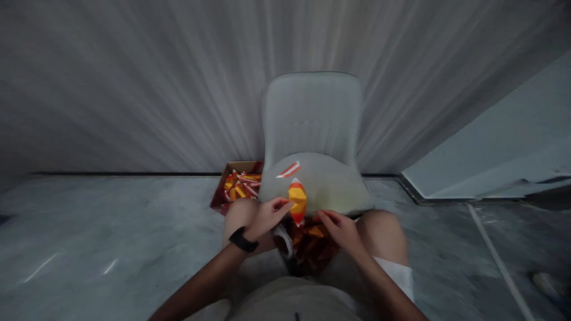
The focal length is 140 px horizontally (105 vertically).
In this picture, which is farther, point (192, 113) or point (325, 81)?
point (192, 113)

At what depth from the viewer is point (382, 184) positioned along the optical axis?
3.549 ft

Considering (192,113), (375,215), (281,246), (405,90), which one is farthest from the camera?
(192,113)

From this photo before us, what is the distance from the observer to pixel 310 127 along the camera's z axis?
637 mm

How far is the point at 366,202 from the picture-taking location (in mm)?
551

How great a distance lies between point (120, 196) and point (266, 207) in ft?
5.582

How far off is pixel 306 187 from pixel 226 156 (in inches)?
27.10

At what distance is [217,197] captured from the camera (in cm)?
77.5

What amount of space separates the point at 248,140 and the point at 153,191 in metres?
1.155

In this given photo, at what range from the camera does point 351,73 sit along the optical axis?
0.515 meters

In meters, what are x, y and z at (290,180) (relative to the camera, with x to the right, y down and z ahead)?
(0.028, 0.116, 0.620)

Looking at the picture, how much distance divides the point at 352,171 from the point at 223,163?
910 millimetres

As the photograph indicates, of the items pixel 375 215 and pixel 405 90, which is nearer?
pixel 375 215

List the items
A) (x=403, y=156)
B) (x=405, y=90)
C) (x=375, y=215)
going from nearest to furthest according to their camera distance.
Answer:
(x=375, y=215) → (x=405, y=90) → (x=403, y=156)

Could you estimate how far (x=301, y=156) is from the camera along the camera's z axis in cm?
73.2

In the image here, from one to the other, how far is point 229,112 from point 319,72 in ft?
1.476

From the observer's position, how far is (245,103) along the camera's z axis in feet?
2.104

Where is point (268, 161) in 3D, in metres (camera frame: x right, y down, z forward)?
(-0.075, 0.006, 0.671)

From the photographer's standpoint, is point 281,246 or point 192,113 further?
point 192,113

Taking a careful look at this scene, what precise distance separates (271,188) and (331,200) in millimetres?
248

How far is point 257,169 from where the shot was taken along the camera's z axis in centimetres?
103.0

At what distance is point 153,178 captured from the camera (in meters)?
1.408

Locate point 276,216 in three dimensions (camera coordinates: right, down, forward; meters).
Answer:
(-0.018, 0.187, 0.350)
